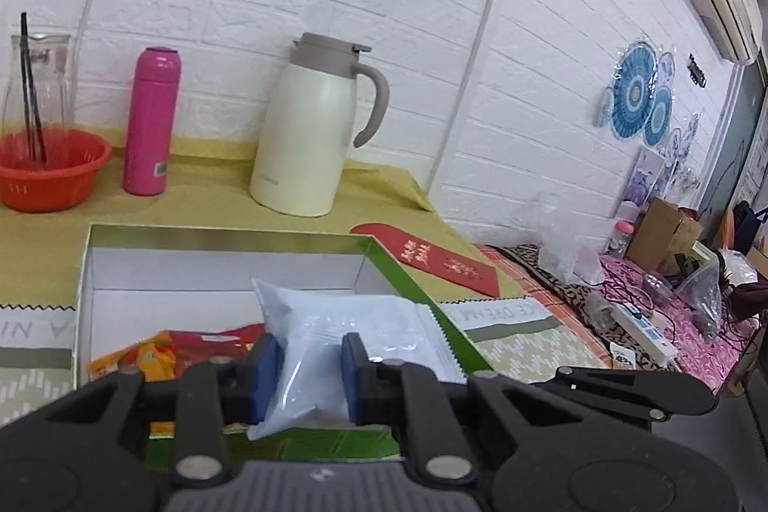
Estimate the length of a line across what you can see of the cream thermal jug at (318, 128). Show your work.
Actual span ≈ 26.0 cm
Edges: (286, 213), (352, 43)
Apparent span = √((352 − 286)² + (213 − 43)²) = 182 px
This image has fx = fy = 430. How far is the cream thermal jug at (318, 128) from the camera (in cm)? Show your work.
Distance from the camera = focal length × actual span / apparent span = 430 × 26.0 / 182 = 61.4 cm
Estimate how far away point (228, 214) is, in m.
0.57
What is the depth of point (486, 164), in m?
0.88
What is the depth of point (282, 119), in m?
0.57
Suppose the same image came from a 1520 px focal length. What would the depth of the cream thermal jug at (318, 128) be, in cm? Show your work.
Distance from the camera = focal length × actual span / apparent span = 1520 × 26.0 / 182 = 217.1 cm
